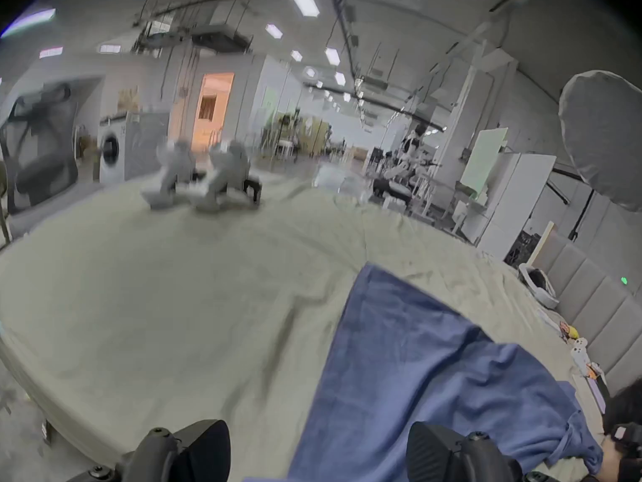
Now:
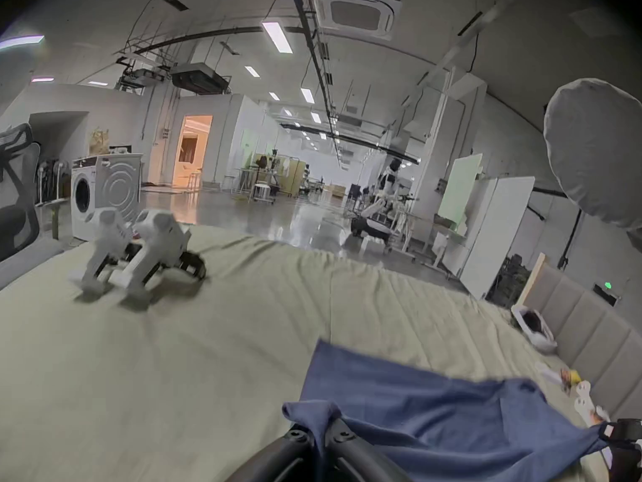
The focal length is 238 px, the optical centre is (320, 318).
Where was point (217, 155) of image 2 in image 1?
[238, 113]
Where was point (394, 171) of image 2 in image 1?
[418, 136]
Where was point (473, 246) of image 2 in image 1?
[492, 217]
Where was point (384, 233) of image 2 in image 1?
[405, 195]
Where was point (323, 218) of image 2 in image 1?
[344, 178]
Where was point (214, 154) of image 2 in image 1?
[235, 112]
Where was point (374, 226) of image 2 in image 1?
[396, 187]
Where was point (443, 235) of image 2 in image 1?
[464, 203]
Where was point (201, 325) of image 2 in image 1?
[267, 227]
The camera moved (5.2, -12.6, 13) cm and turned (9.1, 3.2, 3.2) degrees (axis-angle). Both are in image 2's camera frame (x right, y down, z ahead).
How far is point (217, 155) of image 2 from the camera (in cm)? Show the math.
Match in image 1: (238, 113)
Lens distortion: too large to triangulate
Depth by eye: about 531.1 cm
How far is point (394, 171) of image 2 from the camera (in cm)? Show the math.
Match in image 1: (418, 136)
Lens distortion: too large to triangulate
Depth by eye: about 342.5 cm
